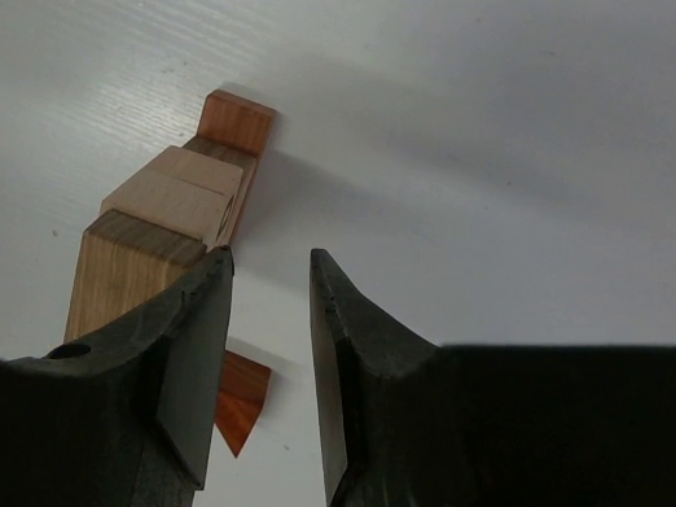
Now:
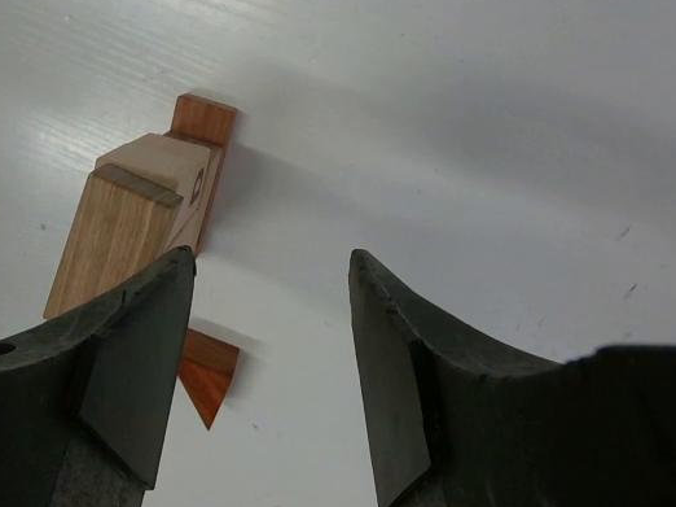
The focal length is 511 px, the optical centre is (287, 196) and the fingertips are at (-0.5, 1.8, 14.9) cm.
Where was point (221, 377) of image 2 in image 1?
[248, 404]
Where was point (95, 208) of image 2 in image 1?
[96, 272]
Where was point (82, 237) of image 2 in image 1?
[85, 307]
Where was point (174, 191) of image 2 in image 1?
[195, 238]
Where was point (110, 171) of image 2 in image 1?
[112, 223]
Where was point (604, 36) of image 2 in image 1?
out of view
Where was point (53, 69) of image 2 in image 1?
[59, 56]
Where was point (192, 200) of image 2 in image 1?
[219, 232]
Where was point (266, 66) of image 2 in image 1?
[309, 58]
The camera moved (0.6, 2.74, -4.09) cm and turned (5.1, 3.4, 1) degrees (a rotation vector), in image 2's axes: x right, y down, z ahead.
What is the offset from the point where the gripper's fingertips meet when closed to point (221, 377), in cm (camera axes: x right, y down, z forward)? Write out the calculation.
In image 1: (248, 404)
Lens distortion: small
Corrected for the turn = (248, 404) rotated by (-5.1, -3.4, -1) degrees = (219, 462)
Disparity in y = 462 - 377 = 85 px
Pixels from centre = 462 - 196 = 266 px
Depth = (focal length * move down - pixels from centre * move ahead) / disparity = (511 * 2.74 - 266 * (-4.09)) / 85 = (1400.14 - (-1087.94)) / 85 = 2488.08 / 85 = 29.3 cm
Right of the camera = (x - centre x) * depth / focal length = (221 - 287) * 29.3 / 511 = -3.8 cm
Down from the camera = (y - centre y) * depth / focal length = (377 - 196) * 29.3 / 511 = 10.4 cm
From the fingertips = (right, down, depth) - fingertips = (-3.8, 10.4, 29.3) - (-0.5, 1.8, 14.9) = (-3.3, 8.6, 14.4) cm
Between the fingers? no
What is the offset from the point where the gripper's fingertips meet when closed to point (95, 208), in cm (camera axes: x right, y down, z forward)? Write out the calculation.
In image 1: (96, 272)
Lens distortion: small
Corrected for the turn = (96, 272) rotated by (-5.1, -3.4, -1) degrees = (59, 326)
Disparity in y = 326 - 208 = 118 px
Pixels from centre = 326 - 196 = 130 px
Depth = (focal length * move down - pixels from centre * move ahead) / disparity = (511 * 2.74 - 130 * (-4.09)) / 118 = (1400.14 - (-531.7)) / 118 = 1931.84 / 118 = 16.4 cm
Right of the camera = (x - centre x) * depth / focal length = (95 - 287) * 16.4 / 511 = -6.2 cm
Down from the camera = (y - centre y) * depth / focal length = (208 - 196) * 16.4 / 511 = 0.4 cm
From the fingertips = (right, down, depth) - fingertips = (-6.2, 0.4, 16.4) - (-0.5, 1.8, 14.9) = (-5.7, -1.4, 1.5) cm
Between the fingers? no
